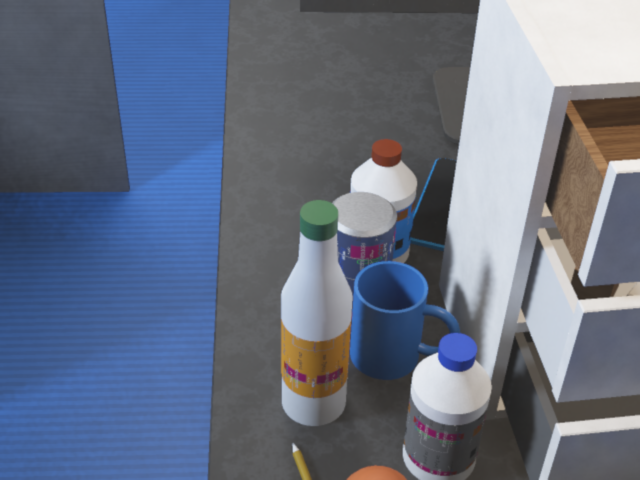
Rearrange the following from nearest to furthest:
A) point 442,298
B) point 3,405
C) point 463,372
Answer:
point 463,372, point 442,298, point 3,405

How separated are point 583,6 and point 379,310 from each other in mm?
312

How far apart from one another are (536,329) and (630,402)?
17.4 centimetres

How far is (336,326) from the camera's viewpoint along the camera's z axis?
81.3cm

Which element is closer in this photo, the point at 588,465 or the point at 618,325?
the point at 618,325

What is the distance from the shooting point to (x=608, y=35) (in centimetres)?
71.3

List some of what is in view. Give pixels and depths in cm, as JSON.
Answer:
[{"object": "mug", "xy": [389, 332], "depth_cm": 89.2}]

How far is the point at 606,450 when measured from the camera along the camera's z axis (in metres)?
0.774

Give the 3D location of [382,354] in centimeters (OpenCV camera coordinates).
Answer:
(5.8, 10.7, 91.3)

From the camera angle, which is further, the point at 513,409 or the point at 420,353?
the point at 420,353

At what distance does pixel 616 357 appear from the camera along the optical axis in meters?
0.727

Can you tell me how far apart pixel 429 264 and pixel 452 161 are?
179 mm

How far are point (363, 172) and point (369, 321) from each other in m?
0.177

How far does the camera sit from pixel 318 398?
869mm

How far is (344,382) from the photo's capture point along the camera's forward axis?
879mm

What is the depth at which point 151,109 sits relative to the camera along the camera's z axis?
2.350m

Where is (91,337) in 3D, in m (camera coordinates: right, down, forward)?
(-0.421, 0.180, 1.802)

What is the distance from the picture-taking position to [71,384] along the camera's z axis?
1.719 metres
